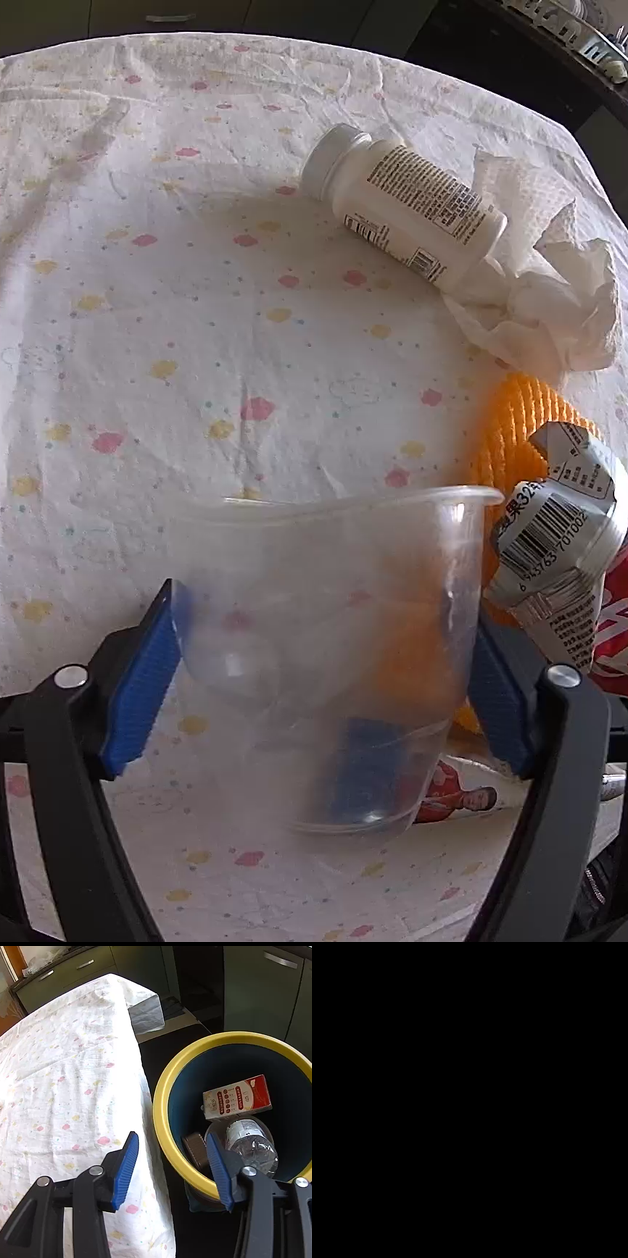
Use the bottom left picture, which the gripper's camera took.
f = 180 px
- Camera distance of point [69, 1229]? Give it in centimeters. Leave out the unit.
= 11.3
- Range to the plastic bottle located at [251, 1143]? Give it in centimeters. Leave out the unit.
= 18.0
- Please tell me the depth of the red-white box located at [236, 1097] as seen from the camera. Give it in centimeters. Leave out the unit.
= 27.6
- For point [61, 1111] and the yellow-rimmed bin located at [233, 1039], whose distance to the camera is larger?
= yellow-rimmed bin located at [233, 1039]
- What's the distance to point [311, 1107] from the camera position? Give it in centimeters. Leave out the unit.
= 18.7
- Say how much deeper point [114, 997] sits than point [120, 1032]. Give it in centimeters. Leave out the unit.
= 5.5
